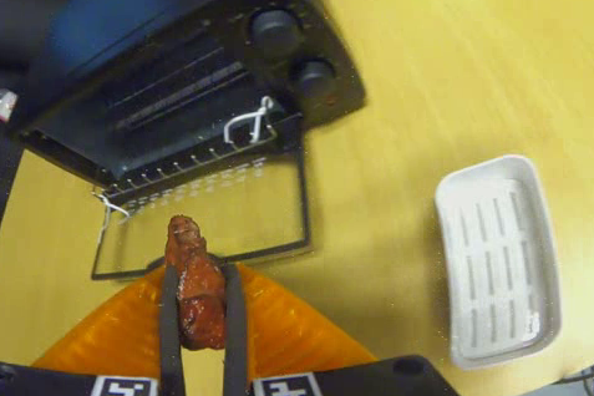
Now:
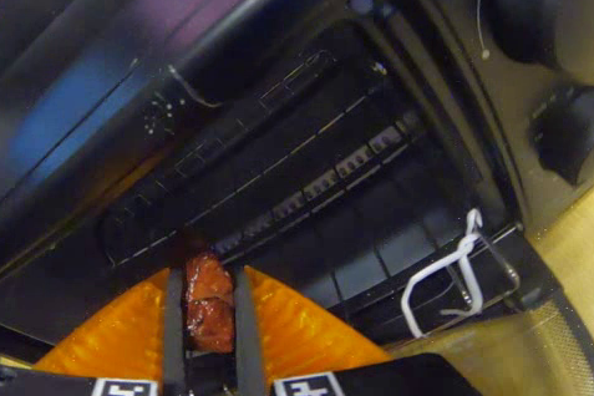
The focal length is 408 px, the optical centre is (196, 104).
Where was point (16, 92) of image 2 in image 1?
out of view
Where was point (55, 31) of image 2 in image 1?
out of view
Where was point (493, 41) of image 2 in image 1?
[241, 40]
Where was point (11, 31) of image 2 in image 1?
out of view
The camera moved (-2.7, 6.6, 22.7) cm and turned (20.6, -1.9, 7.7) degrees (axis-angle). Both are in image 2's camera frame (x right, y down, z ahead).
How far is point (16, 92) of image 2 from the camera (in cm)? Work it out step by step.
Same point in image 1: out of view, so can't triangulate
Depth ≈ 66.6 cm
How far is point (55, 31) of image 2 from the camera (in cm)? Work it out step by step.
Same point in image 1: out of view, so can't triangulate
Depth ≈ 63.4 cm
